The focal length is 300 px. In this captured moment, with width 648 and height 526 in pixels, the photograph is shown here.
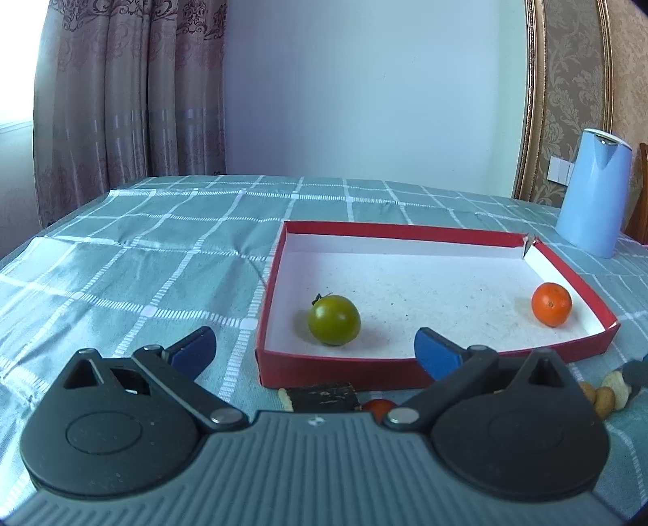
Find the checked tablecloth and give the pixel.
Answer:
(163,259)

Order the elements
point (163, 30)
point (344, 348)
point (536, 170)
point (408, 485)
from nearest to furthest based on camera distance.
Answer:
point (408, 485), point (344, 348), point (163, 30), point (536, 170)

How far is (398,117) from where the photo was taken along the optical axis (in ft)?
3.366

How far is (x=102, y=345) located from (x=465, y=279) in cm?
33.9

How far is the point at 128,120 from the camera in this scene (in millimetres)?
710

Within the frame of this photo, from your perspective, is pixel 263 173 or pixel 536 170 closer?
pixel 536 170

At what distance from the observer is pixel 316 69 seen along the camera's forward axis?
1024 mm

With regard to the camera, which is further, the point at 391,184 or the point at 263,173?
the point at 263,173

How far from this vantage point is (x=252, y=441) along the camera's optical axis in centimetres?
5.2

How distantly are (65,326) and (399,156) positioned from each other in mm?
1142

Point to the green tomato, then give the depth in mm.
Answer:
[333, 320], 191 mm

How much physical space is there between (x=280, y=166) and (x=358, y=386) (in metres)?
1.188

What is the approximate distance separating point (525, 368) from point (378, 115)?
3.740ft

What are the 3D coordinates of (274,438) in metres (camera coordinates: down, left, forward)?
(0.038, 0.008, 0.054)

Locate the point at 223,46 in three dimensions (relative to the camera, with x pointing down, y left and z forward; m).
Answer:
(-0.927, 0.407, 1.055)

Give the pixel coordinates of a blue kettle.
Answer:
[593, 197]

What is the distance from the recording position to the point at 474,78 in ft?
2.813

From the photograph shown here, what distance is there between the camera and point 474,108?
91.3 centimetres

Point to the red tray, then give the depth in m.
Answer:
(398, 373), 0.159 m

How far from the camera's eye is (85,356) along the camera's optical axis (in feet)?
0.244

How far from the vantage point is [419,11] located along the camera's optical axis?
0.802m

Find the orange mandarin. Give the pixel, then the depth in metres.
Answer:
(551, 304), 0.210 metres
